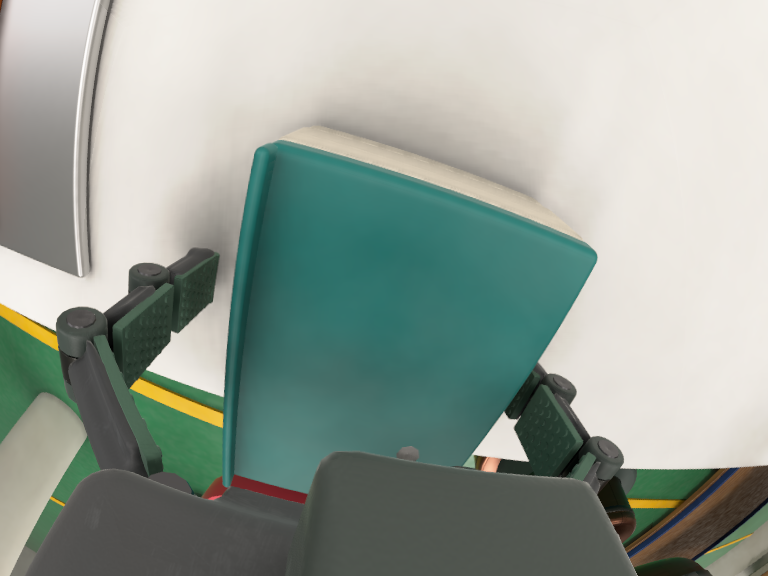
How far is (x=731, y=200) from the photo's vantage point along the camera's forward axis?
0.15m

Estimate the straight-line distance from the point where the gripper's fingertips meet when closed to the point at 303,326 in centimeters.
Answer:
5.8

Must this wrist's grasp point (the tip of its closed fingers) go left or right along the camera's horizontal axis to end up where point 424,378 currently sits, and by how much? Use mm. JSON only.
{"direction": "right", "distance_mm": 24}

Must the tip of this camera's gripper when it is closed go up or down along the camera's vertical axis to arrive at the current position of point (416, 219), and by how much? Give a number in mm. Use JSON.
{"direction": "up", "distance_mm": 31}

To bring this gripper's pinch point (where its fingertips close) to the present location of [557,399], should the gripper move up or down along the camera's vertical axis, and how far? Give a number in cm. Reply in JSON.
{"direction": "down", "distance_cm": 2.9}

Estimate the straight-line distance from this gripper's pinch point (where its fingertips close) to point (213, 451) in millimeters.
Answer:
1659

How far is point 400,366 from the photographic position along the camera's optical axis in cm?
12.1

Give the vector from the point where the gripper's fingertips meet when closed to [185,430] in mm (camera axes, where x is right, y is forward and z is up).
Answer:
(-838, 1246, -595)

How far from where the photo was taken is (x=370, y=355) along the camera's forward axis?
11.9 cm

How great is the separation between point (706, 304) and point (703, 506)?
311.4 centimetres

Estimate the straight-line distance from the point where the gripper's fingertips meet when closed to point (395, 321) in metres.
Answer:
0.06

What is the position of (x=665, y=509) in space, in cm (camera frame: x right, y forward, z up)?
(199.1, 188.8, -156.6)

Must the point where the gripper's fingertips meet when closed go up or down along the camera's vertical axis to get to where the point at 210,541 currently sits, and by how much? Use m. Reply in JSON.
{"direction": "down", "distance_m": 0.016}

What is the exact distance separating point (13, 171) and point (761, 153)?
413 mm

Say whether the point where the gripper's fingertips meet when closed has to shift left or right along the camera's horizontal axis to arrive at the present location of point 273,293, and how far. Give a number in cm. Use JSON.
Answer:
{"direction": "left", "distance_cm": 2.2}

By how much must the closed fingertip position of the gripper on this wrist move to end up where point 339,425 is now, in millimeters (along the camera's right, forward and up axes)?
(-6, -35, -37)

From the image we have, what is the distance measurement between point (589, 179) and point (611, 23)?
0.07m

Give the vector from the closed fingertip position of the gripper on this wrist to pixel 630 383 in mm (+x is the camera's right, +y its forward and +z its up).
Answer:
(169, 35, -47)

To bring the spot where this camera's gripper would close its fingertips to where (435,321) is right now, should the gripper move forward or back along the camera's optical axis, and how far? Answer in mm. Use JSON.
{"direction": "back", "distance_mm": 59}

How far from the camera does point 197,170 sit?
0.15 m
